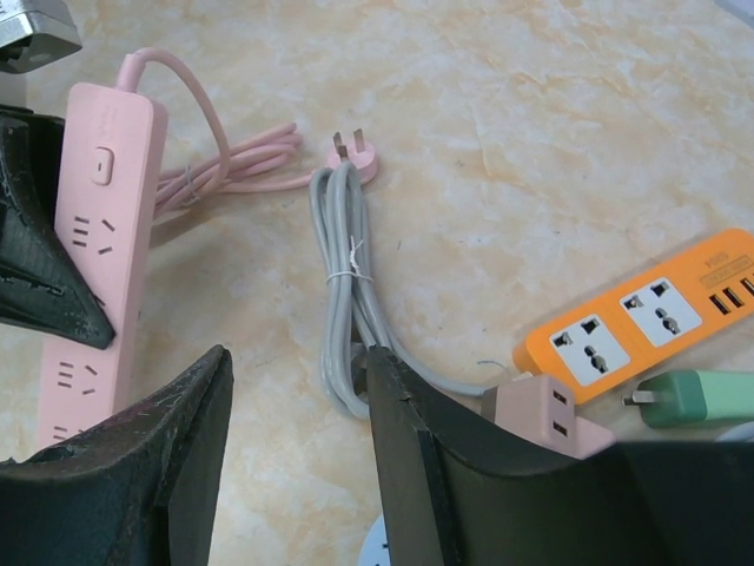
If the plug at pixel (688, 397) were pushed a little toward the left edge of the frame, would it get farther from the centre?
No
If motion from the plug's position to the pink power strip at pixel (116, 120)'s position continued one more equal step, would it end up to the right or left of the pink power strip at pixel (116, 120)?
Left
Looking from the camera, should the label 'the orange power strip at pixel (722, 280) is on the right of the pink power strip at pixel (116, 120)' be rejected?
No
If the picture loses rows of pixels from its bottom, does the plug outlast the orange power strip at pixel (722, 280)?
No
